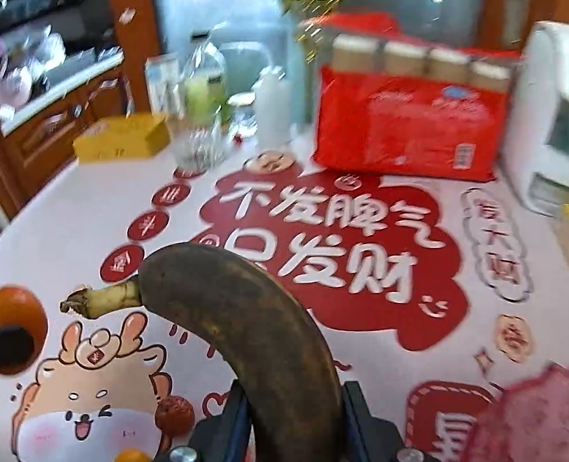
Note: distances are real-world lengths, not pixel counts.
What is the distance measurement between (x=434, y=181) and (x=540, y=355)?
303 mm

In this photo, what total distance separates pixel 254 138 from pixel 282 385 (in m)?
0.55

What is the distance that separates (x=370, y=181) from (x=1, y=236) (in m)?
0.61

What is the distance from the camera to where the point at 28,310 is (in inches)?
4.95

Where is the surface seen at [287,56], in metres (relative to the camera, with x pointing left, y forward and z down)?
(-0.004, 0.611, -0.338)

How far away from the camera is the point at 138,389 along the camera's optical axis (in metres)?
0.26

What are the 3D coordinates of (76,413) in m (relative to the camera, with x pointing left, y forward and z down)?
(0.191, 0.240, 0.153)

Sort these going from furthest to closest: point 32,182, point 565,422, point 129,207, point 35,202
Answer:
point 32,182, point 35,202, point 129,207, point 565,422

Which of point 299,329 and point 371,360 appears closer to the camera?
point 299,329

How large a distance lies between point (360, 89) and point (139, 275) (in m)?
0.39

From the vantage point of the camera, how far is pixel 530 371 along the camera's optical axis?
0.832 feet

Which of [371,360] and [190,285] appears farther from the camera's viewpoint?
[371,360]

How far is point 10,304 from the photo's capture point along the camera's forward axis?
119 millimetres

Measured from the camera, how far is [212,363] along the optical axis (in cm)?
28.1

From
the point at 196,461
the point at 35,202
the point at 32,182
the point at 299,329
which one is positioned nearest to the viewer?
the point at 196,461

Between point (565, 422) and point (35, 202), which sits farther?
point (35, 202)

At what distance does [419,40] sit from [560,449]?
0.50 meters

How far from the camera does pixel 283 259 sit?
1.229 ft

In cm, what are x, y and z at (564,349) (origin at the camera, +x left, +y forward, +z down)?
(-29.9, 26.7, 10.9)

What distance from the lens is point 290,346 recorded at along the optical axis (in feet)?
0.33

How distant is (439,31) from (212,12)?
1.352 feet

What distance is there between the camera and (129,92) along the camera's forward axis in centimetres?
67.4

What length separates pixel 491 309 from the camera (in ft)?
1.02
